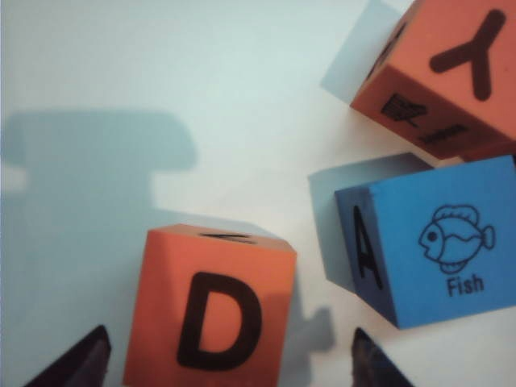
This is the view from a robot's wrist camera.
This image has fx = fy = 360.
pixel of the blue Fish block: <427, 243>
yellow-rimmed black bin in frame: No.
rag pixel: Rag not visible.
